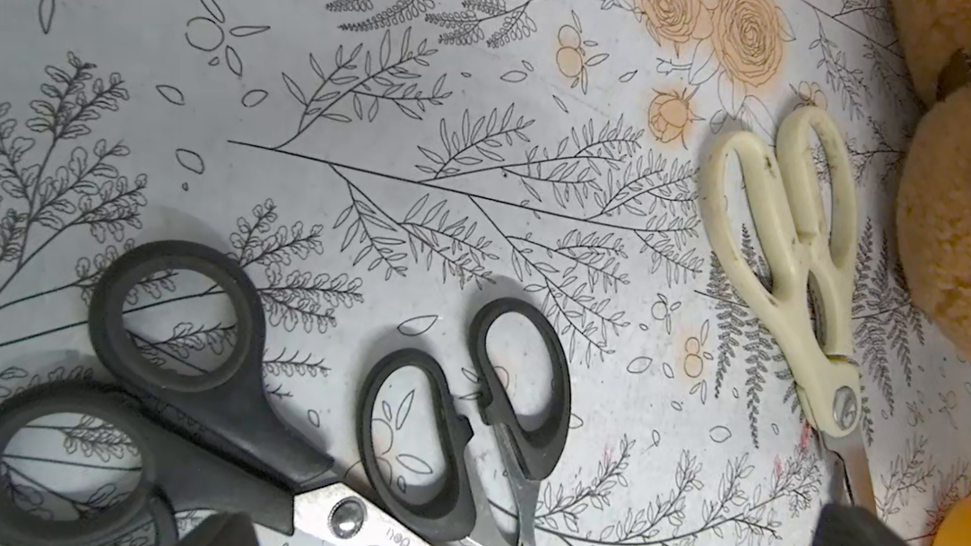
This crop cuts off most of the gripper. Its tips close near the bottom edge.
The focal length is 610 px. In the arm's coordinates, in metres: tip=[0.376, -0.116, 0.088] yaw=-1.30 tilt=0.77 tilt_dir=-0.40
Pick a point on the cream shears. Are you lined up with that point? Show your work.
Cream shears: at (794, 245)
Spot straight below the gripper: (382, 428)
Offset right in the image ≈ 0.157 m
Offset up in the image ≈ 0.046 m
Image right, in the arm's axes = (cos(yaw), sin(yaw)) = (cos(-1.30), sin(-1.30)) = (0.267, -0.964)
Image up, in the arm's axes = (-sin(yaw), cos(yaw)) = (0.964, 0.267)
Move = offset right × image right + offset up × image up = 0.157 × (0.267, -0.964) + 0.046 × (0.964, 0.267) = (0.086, -0.139) m
New position = tip + move = (0.376, -0.116) + (0.086, -0.139) = (0.462, -0.255) m
Length of the move = √(0.086² + (-0.139)²) = 0.163 m
Lined up (within 0.02 m)? 0.163 ≥ 0.02, so no
